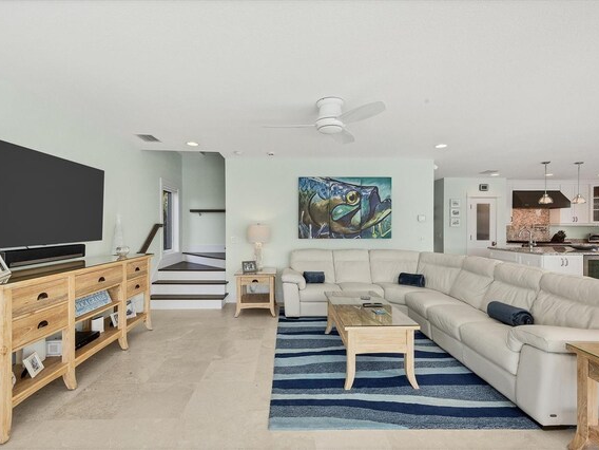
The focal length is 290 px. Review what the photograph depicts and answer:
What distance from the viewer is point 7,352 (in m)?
1.78

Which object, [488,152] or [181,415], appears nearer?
[181,415]

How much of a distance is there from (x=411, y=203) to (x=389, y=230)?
665 millimetres

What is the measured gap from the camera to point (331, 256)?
4980mm

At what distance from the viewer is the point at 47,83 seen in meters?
2.44

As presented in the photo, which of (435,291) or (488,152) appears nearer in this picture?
(435,291)

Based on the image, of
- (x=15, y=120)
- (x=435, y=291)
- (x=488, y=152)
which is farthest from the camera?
(x=488, y=152)

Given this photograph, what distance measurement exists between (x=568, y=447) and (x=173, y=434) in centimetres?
247

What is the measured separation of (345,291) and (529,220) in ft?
23.4

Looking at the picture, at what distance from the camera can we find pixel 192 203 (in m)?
6.61

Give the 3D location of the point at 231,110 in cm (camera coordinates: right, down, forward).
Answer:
(-72, -120, 301)

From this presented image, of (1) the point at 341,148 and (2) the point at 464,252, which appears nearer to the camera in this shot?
(1) the point at 341,148

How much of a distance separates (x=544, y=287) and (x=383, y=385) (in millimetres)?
1770

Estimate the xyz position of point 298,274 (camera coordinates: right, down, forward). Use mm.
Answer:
(-15, 755, 4470)

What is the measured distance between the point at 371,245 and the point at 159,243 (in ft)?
12.8

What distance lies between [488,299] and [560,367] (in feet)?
4.61

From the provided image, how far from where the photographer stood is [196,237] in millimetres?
6672

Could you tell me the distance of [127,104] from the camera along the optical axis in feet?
9.38

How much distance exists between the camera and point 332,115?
273 centimetres

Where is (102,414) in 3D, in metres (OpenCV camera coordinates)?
(-1.44, 1.38, 2.08)

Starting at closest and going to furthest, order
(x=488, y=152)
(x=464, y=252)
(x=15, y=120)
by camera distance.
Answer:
(x=15, y=120), (x=488, y=152), (x=464, y=252)

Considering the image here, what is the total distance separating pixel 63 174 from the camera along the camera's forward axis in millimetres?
2769

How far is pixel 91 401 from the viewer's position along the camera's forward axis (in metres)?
2.23
